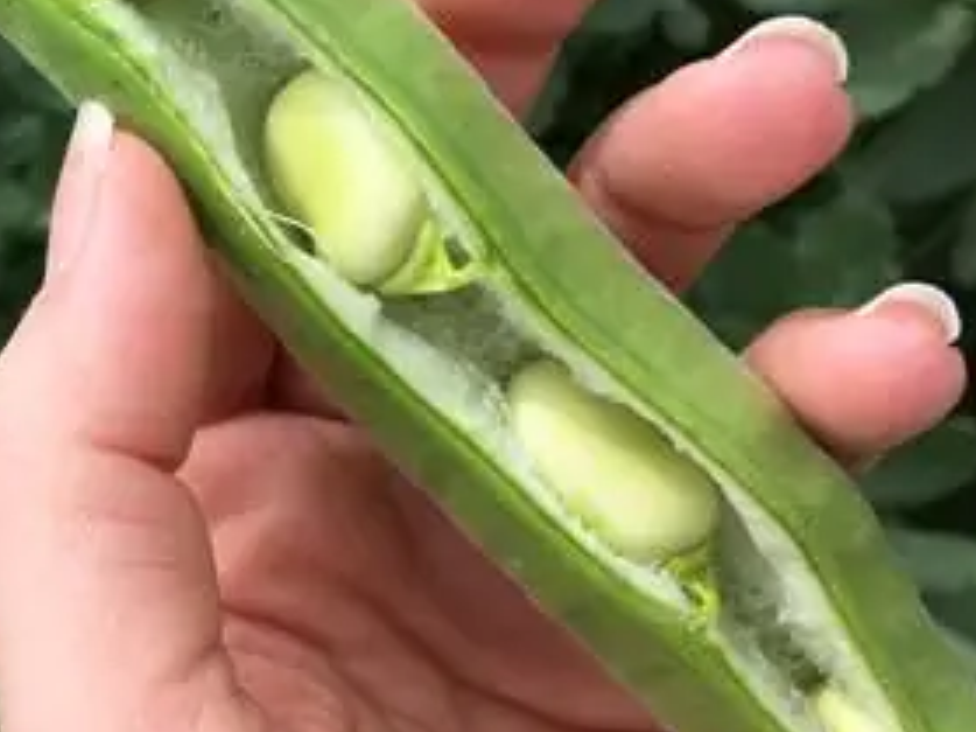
**camera distance: the spot at pixel (883, 78) less than the bean attached to pod at (348, 180)? Format: JSON**
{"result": false}

**nearer the camera? the spot at pixel (536, 422) or the spot at pixel (505, 642)
Format: JSON**
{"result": "spot at pixel (536, 422)"}

**How far away from the viewer does the spot at pixel (771, 64) sit? Measure in m. Format: JSON**
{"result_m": 0.412}

